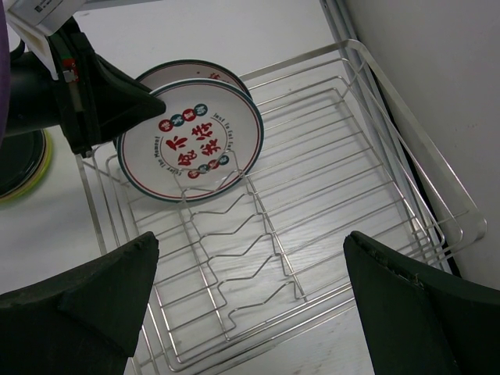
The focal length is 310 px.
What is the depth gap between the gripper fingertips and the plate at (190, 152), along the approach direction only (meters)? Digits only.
0.216
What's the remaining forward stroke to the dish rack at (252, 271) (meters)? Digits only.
0.115
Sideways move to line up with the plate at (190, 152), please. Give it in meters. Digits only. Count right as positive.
-0.077
